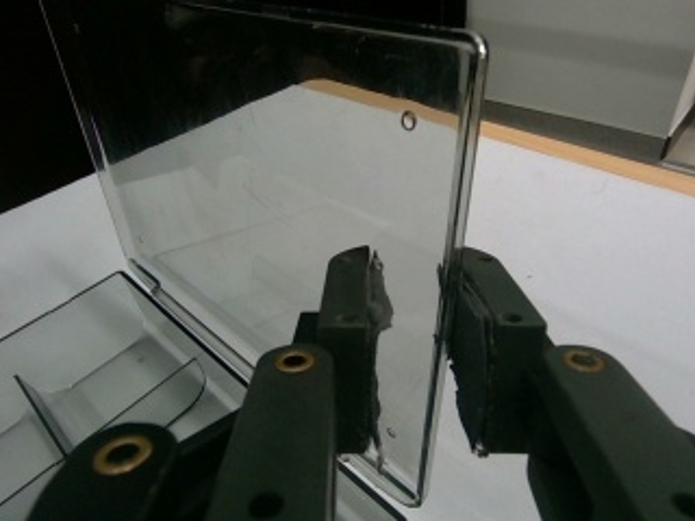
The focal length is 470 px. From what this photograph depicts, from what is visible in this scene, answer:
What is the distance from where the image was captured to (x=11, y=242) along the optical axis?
352mm

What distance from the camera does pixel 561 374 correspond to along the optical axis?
0.065 m

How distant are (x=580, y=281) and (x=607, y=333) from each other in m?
0.038

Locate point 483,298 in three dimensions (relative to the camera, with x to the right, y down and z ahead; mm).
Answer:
(23, 6, 80)

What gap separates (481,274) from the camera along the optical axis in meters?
0.088

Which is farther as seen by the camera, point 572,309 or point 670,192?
point 670,192

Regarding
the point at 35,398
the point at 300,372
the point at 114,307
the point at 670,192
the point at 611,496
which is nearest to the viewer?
the point at 611,496

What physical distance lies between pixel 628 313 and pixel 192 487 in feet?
0.777

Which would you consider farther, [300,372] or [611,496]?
[300,372]

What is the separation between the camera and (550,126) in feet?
5.143

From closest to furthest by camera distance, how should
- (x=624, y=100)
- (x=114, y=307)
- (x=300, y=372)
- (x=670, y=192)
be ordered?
(x=300, y=372), (x=114, y=307), (x=670, y=192), (x=624, y=100)

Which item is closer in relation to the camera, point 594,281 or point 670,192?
point 594,281

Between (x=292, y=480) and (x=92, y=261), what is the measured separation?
0.317 metres

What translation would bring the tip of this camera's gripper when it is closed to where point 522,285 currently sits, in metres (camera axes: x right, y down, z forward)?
(0.082, 0.007, 0.144)

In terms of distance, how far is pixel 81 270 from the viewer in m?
0.316

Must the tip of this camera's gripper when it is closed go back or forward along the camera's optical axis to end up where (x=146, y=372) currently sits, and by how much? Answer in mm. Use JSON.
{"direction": "forward", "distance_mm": 129}

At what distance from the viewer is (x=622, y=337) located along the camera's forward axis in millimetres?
222

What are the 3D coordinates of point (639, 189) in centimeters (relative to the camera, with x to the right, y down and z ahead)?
(19.8, -4.8, 30.9)

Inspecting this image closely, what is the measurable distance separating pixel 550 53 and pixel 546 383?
162.7cm

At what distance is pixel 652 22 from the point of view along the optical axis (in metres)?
1.255

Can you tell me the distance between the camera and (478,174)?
0.345 meters

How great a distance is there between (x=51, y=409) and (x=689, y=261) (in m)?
0.340

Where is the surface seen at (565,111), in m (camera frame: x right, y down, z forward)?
(0.719, -0.490, 1.513)

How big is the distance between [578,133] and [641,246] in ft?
4.806

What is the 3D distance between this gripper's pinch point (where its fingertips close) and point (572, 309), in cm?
16.4

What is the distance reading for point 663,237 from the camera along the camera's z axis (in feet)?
0.891

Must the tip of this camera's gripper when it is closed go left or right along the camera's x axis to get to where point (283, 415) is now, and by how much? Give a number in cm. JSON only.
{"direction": "left", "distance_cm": 2.2}
